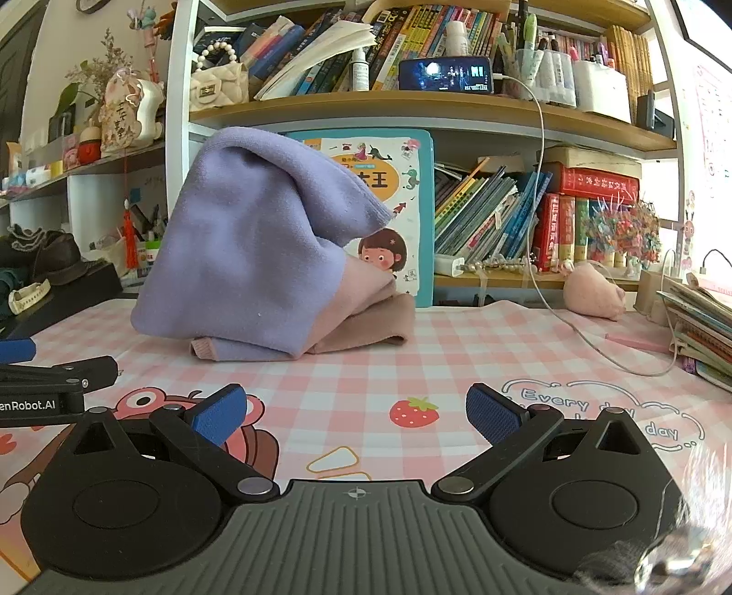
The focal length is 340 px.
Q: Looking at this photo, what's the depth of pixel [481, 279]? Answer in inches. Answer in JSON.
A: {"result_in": 19.8}
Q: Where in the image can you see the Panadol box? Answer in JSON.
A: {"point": null}
